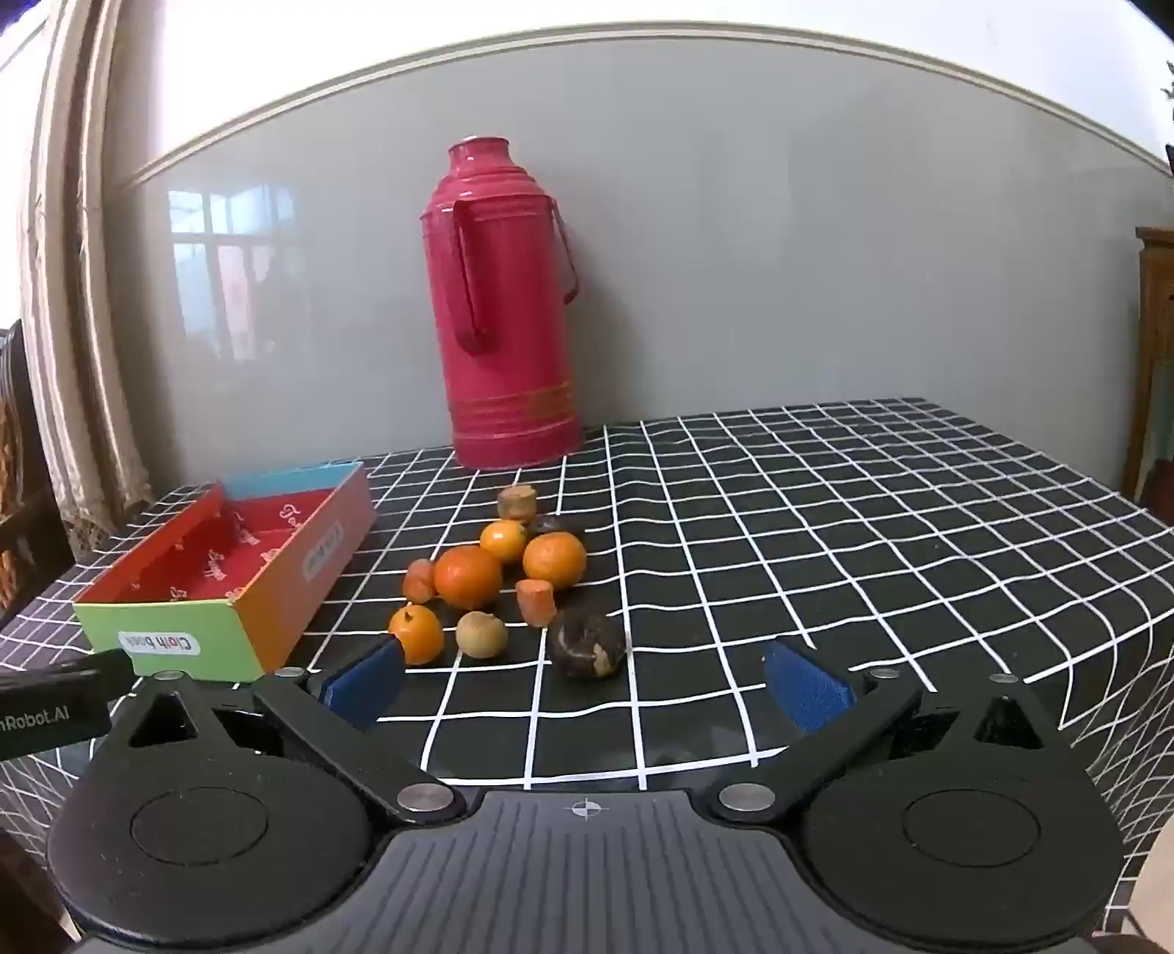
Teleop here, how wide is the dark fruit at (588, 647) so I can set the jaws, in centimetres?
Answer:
Roughly 3.7 cm.
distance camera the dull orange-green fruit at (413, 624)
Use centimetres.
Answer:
I'd estimate 26.8 cm.
